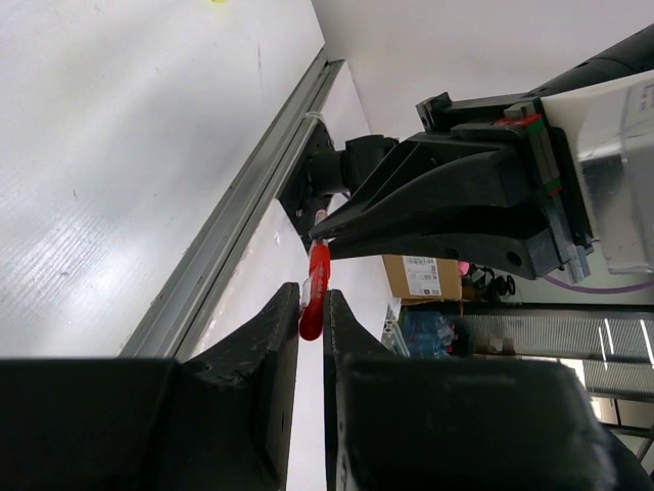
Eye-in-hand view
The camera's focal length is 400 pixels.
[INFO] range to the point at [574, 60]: 65.8 centimeters
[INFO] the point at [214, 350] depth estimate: 8.6 centimeters
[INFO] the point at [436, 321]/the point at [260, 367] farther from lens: the point at [436, 321]
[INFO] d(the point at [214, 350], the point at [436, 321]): 415.7 centimeters
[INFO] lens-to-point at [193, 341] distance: 39.8 centimeters
